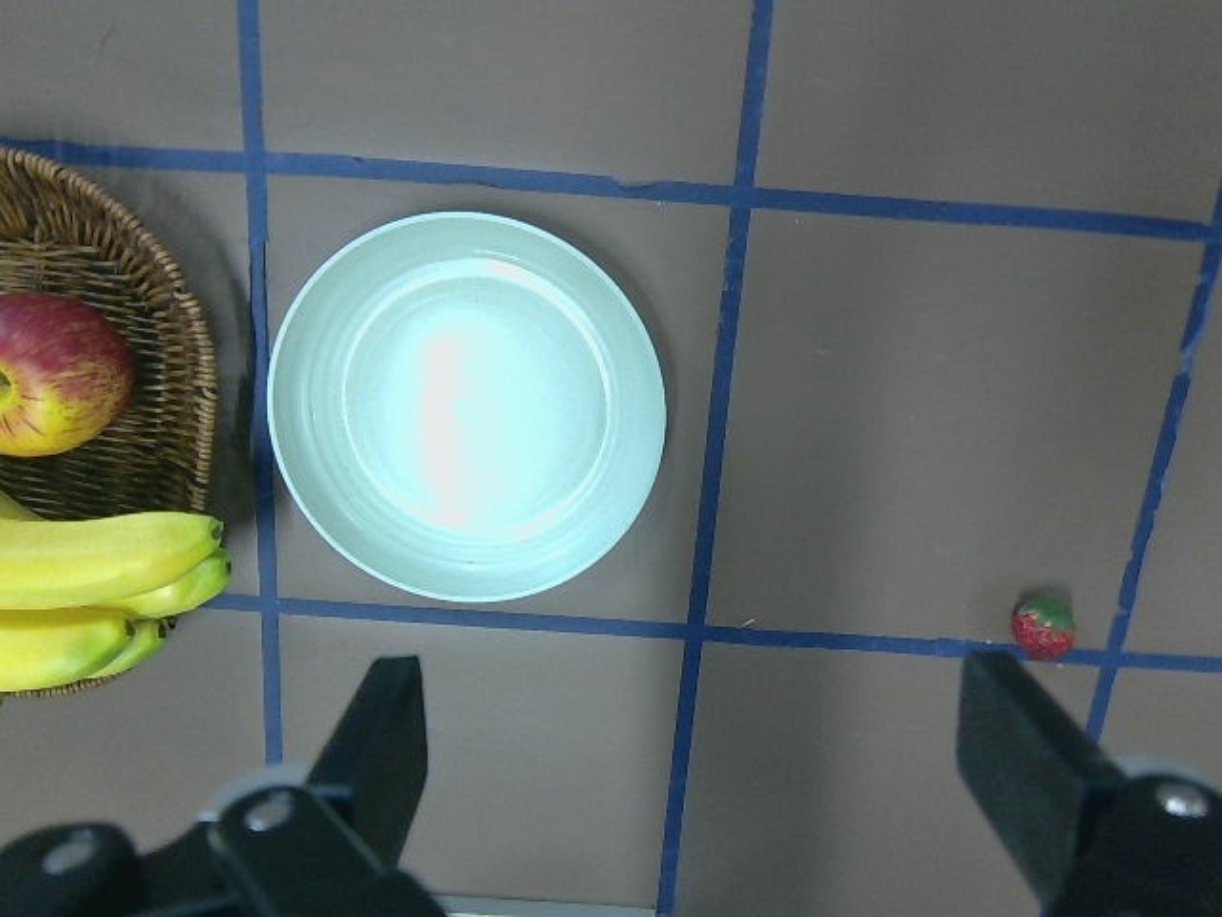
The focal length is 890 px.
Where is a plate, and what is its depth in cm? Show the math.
Position in the image: (468, 405)
Opposite edges: (268, 406), (663, 406)
Size in pixels = 663 - 268 = 395 px
Physical size: about 19.6 cm
Depth = focal length * physical size / size in pixels = 890 * 19.6 / 395 = 44.2 cm
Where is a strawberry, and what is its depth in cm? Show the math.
Position in the image: (1041, 621)
Opposite edges: (1043, 598), (1043, 660)
Size in pixels = 660 - 598 = 62 px
Physical size: about 3.3 cm
Depth = focal length * physical size / size in pixels = 890 * 3.3 / 62 = 47.4 cm
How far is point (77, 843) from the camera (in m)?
0.093
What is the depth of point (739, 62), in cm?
42.2
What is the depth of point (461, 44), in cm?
42.0
